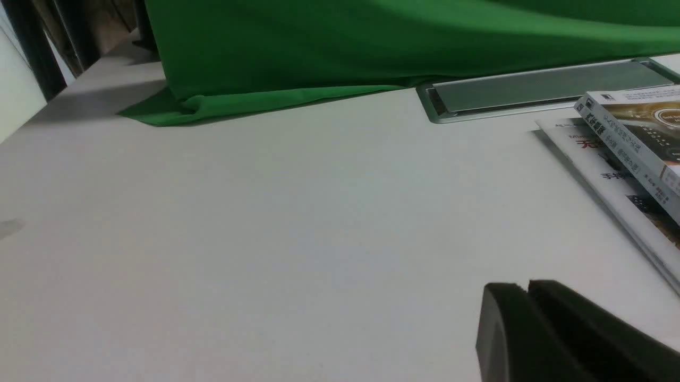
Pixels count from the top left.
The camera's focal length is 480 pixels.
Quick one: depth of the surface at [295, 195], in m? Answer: 0.424m.
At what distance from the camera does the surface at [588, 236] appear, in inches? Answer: Maybe 13.0in.
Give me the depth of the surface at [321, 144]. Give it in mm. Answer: Roughly 498mm.
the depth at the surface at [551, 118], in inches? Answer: It's roughly 18.7in from the lens.
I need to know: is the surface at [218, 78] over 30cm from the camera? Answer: yes
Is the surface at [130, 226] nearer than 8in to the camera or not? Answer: no
